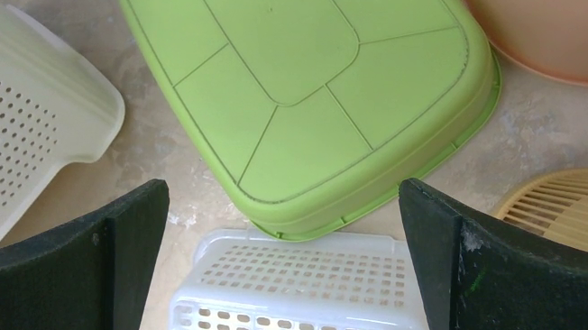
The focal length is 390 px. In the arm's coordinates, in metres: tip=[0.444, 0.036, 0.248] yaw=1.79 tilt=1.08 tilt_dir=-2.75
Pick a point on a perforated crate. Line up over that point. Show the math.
Perforated crate: pixel (320, 296)
Going straight down, the gripper lands at: (345, 195)
Error right in the image ≈ -0.018 m
Error up in the image ≈ -0.074 m
Image right, in the arm's axes = (cos(yaw), sin(yaw)) = (cos(1.79), sin(1.79)) = (-0.217, 0.976)
Image up, in the arm's axes = (-sin(yaw), cos(yaw)) = (-0.976, -0.217)
Move = error right * image right + error up * image up = -0.018 * (-0.217, 0.976) + (-0.074) * (-0.976, -0.217) = (0.076, -0.002) m
Target = tip + move = (0.444, 0.036) + (0.076, -0.002) = (0.520, 0.034) m
Distance to move = sqrt(0.076^2 + (-0.002)^2) = 0.076 m
Lined up before the move (within 0.02 m)? 0.076 >= 0.02, so no
